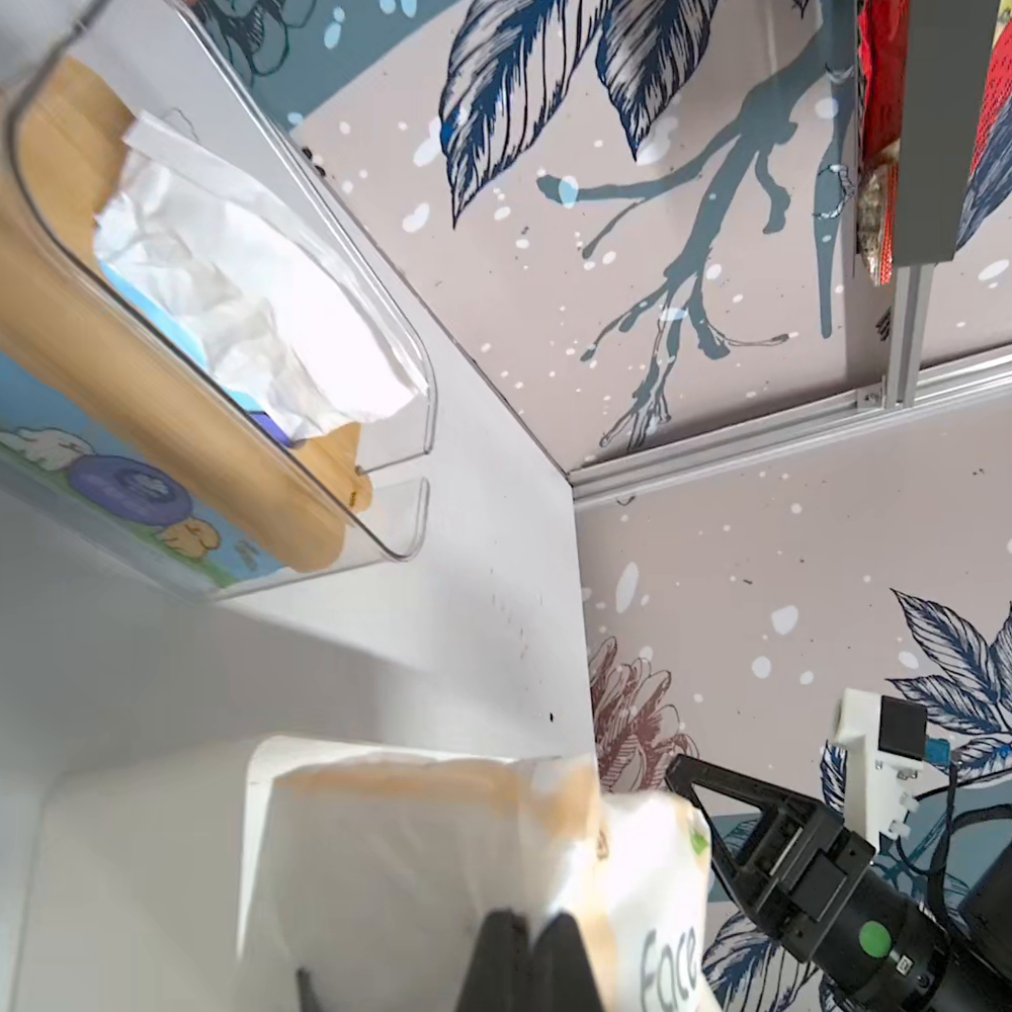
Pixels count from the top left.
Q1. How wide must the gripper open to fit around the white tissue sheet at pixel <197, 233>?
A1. 5.6 cm

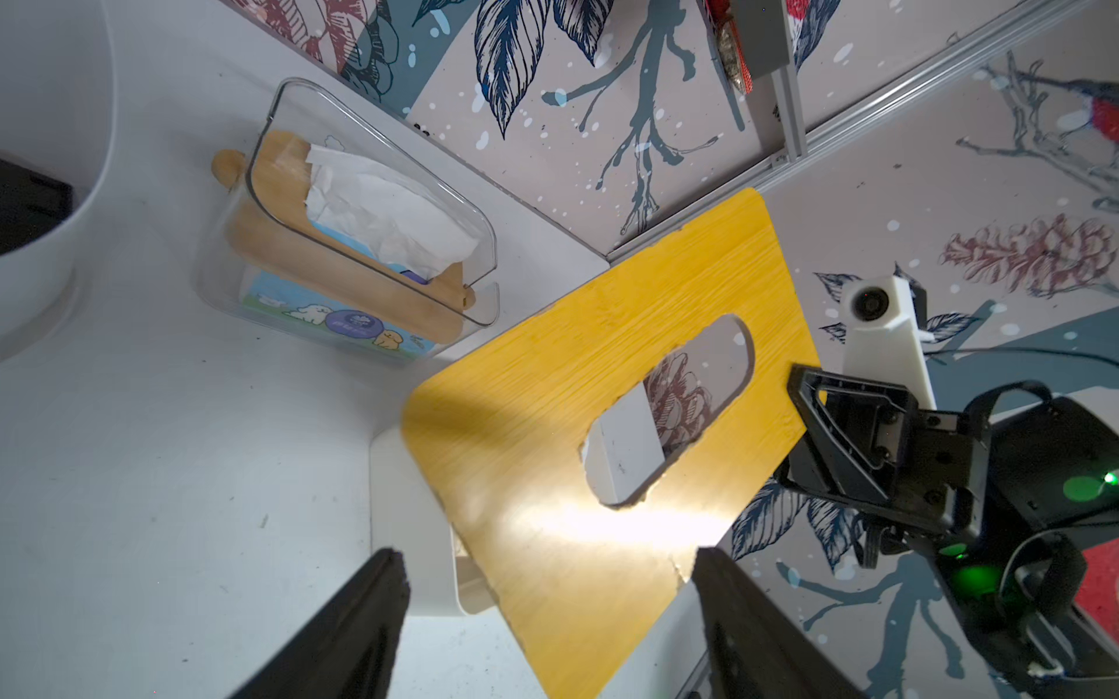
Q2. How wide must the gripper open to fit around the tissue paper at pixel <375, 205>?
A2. 5.6 cm

